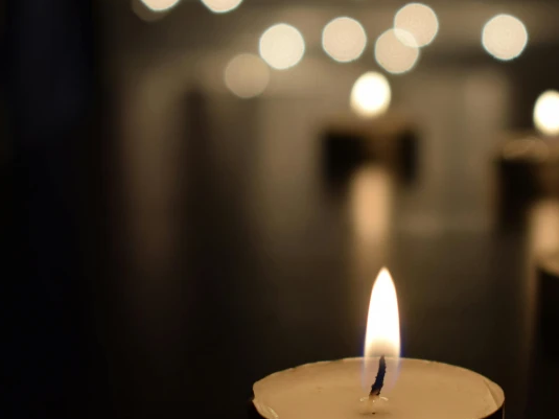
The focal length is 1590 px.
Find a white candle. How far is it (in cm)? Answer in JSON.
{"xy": [376, 418], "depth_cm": 24.6}
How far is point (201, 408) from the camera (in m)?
0.278
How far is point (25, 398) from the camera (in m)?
0.280
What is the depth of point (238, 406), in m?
0.279
